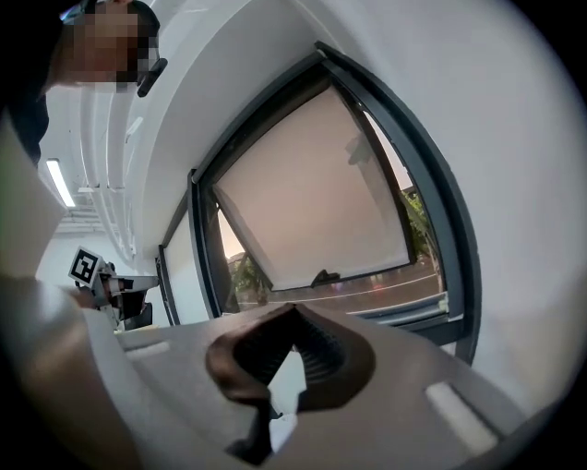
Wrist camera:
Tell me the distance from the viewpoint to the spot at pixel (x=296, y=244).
0.69 m.

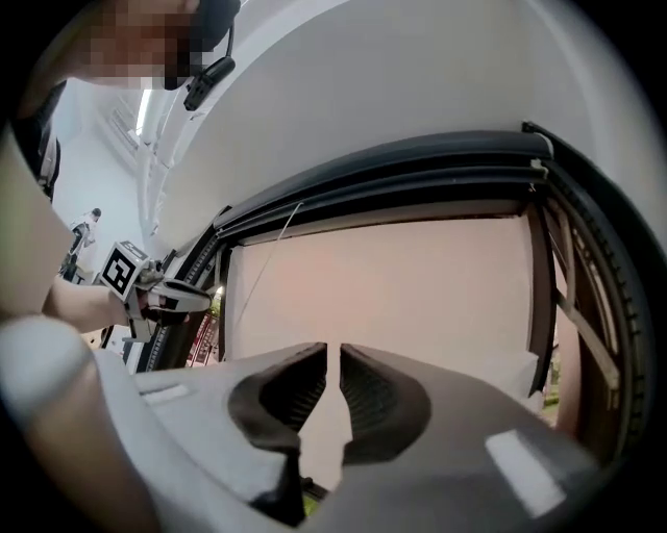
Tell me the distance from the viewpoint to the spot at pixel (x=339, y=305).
0.32 m.

